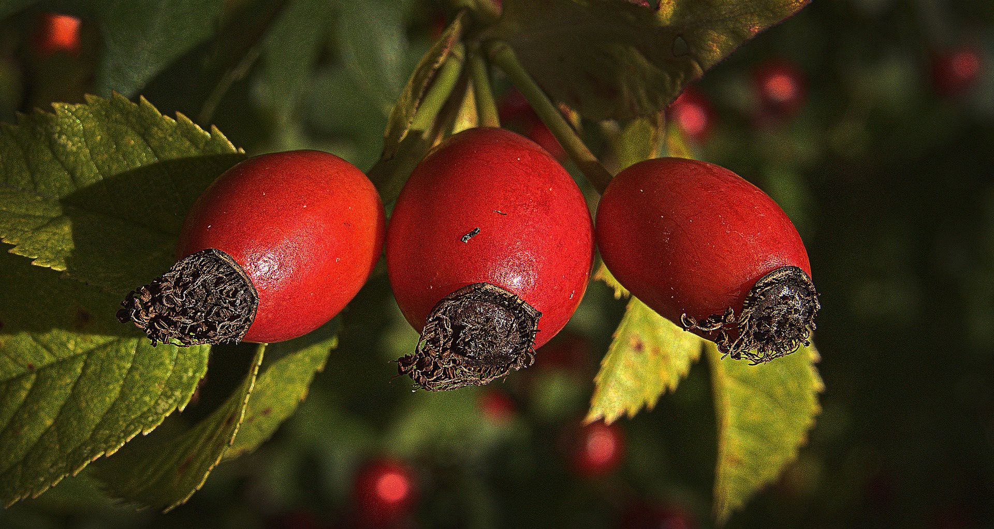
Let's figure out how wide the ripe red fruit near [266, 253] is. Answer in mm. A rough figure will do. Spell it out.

Eleven millimetres

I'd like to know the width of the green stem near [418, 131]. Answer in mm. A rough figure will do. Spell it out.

Two millimetres

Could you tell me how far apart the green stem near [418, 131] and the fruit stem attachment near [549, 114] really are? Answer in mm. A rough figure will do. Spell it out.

Ten millimetres

